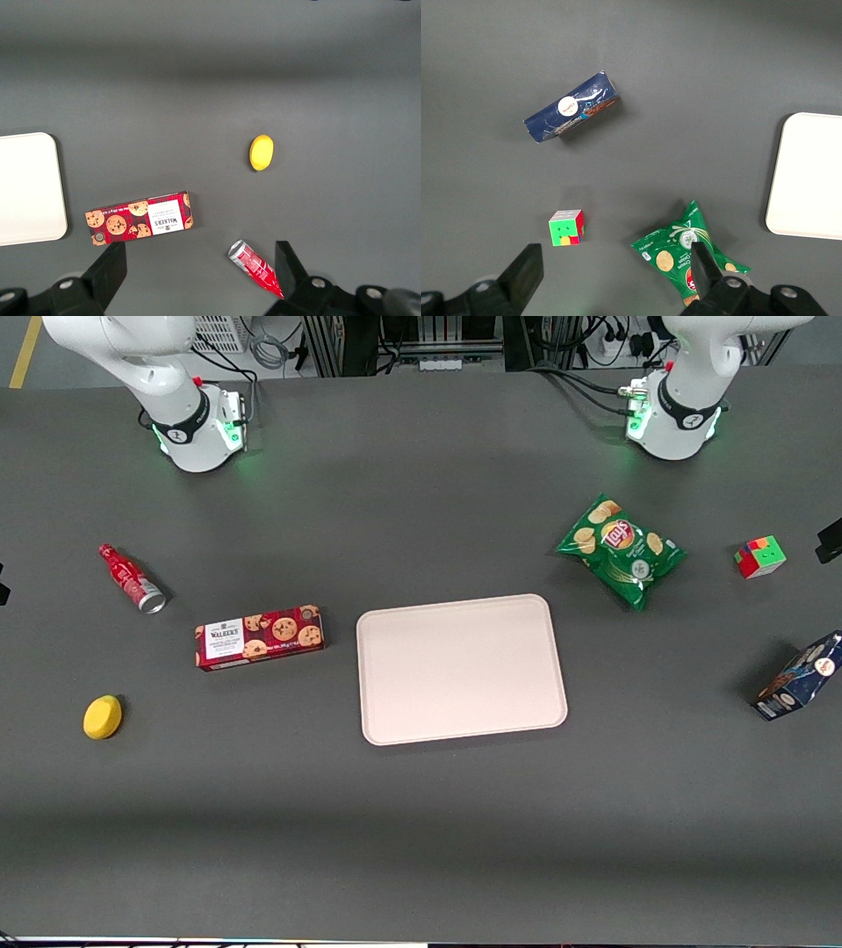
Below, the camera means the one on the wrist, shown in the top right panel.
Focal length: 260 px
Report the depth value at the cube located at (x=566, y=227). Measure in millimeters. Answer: 458
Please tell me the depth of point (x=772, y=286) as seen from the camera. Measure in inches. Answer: 21.8
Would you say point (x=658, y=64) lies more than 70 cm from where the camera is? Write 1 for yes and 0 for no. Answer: 0
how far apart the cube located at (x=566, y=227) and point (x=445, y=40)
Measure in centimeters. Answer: 39.2
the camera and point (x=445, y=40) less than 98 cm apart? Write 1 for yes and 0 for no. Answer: 1
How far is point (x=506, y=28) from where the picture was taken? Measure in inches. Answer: 17.4
